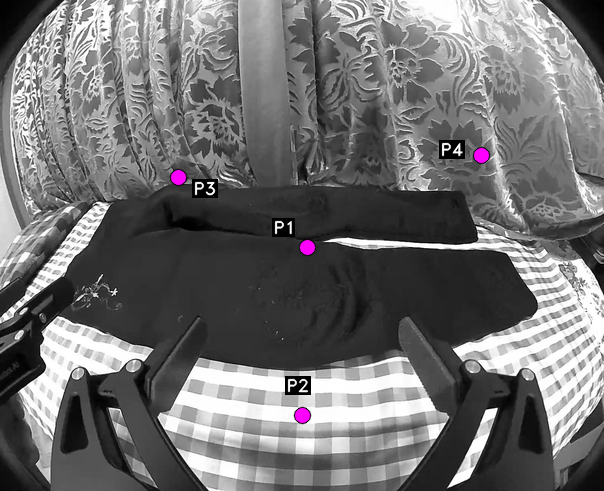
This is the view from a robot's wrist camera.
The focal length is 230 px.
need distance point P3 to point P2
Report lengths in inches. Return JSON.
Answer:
{"value_in": 21.4}
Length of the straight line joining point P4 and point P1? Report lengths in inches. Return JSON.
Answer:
{"value_in": 14.9}
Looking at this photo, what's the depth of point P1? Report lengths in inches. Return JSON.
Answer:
{"value_in": 12.1}
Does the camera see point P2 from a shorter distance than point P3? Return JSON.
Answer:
{"value": true}
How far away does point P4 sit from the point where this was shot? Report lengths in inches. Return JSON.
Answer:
{"value_in": 12.2}
